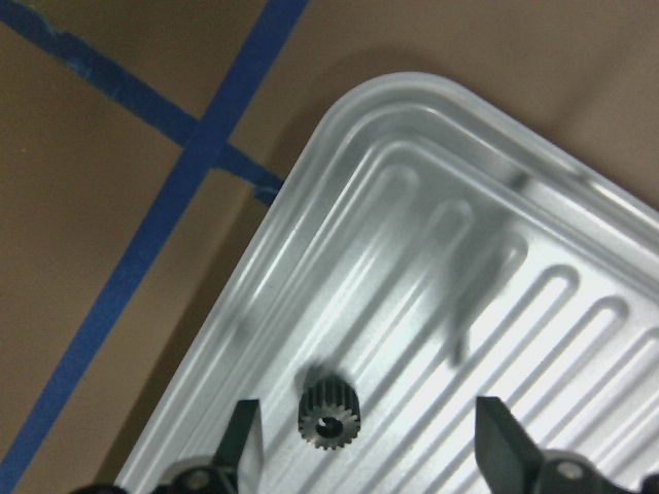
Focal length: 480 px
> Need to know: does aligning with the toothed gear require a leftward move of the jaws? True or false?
true
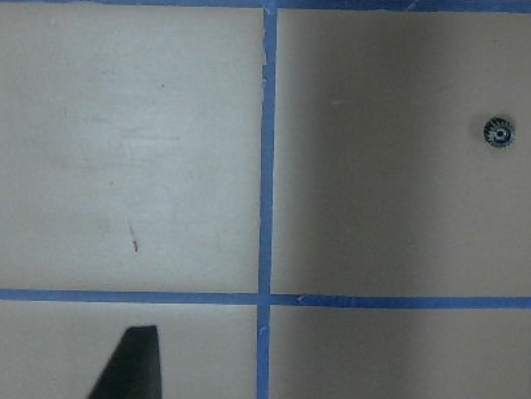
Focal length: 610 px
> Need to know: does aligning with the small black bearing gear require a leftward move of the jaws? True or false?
false
